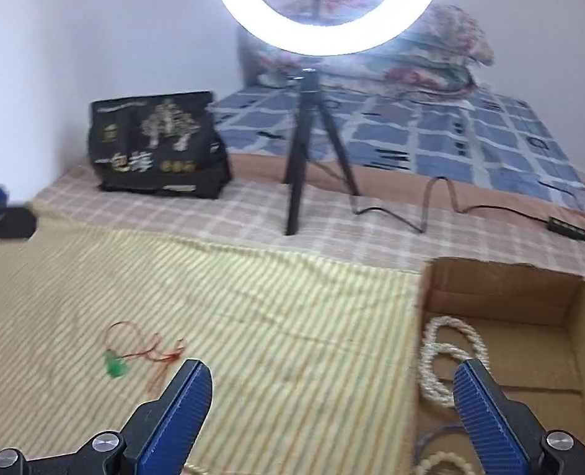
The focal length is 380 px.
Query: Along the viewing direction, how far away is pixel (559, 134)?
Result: about 1321 mm
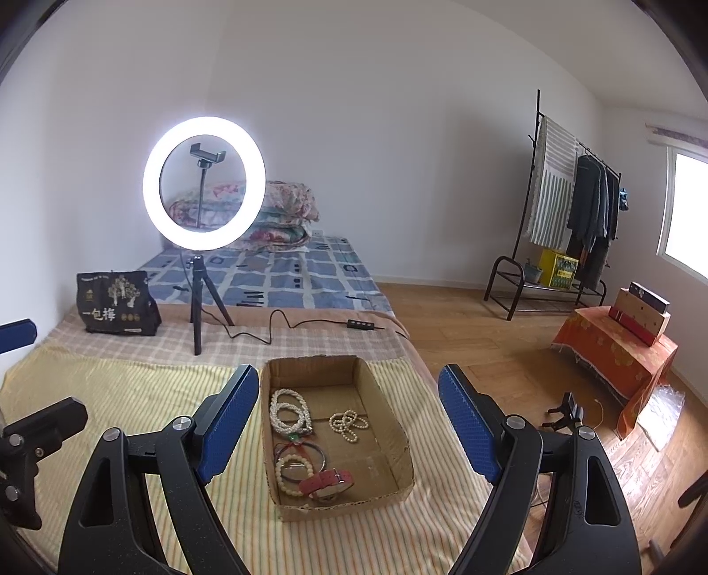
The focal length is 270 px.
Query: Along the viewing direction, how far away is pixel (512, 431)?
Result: about 66 mm
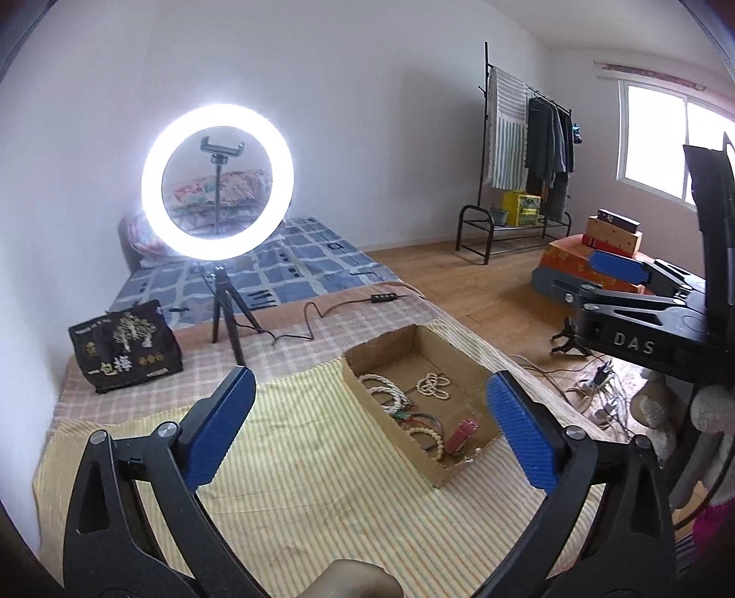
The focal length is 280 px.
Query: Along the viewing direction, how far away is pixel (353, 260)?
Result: about 1053 mm
